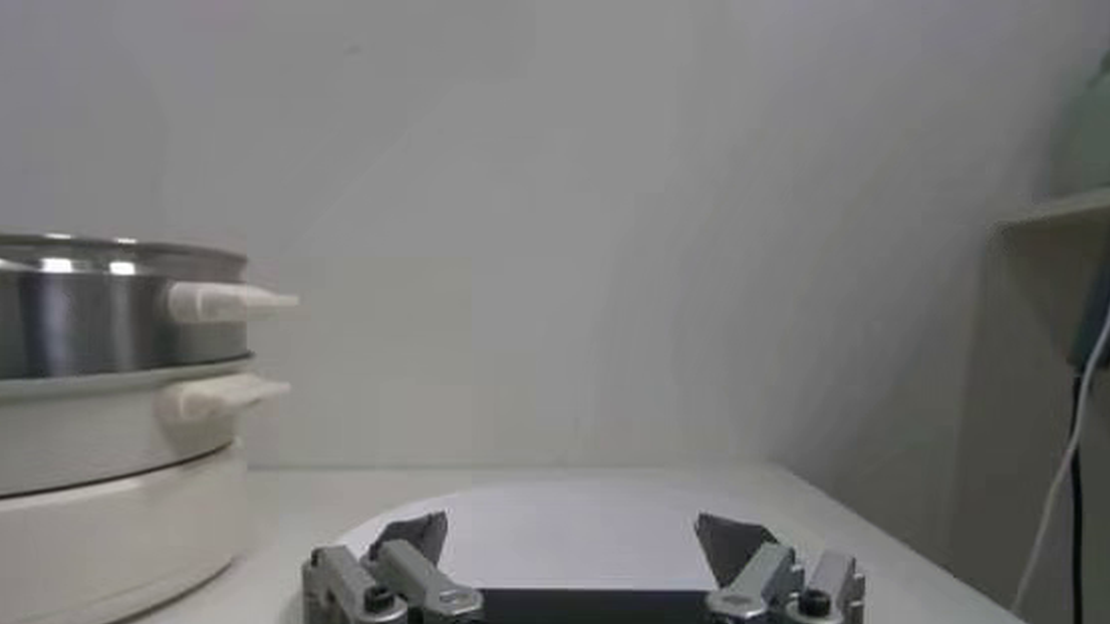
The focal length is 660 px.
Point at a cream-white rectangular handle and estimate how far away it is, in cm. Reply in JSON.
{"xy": [199, 400], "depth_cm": 38.4}
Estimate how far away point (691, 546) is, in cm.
49.6
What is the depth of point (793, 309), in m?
0.760
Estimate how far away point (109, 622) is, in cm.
37.4
